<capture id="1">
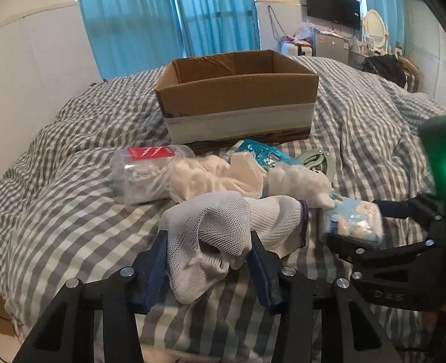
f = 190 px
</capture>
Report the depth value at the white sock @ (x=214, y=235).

Around 3.7 in.

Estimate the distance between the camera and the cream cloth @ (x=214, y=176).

I'd say 6.0 in.

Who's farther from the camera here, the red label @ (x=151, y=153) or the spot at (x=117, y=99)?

That would be the spot at (x=117, y=99).

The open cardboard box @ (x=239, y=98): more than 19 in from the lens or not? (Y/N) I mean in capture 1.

N

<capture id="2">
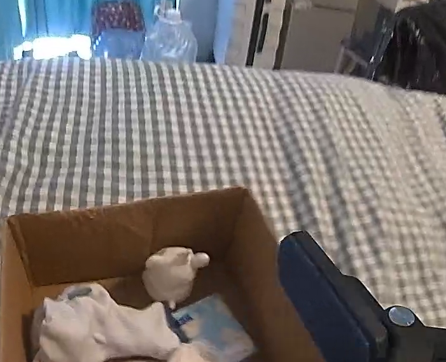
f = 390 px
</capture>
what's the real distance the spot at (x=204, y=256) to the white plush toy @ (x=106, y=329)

4.1 in or so.

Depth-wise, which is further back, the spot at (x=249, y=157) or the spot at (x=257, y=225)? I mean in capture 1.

The more distant is the spot at (x=249, y=157).

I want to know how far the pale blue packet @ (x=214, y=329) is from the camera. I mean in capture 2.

It's 13.0 in away.

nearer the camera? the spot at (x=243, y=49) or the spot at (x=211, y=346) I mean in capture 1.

The spot at (x=211, y=346), by the look of it.

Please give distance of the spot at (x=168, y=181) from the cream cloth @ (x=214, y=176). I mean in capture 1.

About 2.5 in apart.

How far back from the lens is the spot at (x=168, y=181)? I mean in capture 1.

Estimated at 7.5 in.

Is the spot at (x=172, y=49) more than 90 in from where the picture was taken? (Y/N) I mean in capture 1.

N

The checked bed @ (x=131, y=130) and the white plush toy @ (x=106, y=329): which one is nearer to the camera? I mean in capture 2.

The white plush toy is closest.

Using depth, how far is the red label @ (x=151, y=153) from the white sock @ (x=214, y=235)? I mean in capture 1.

About 4.8 in.

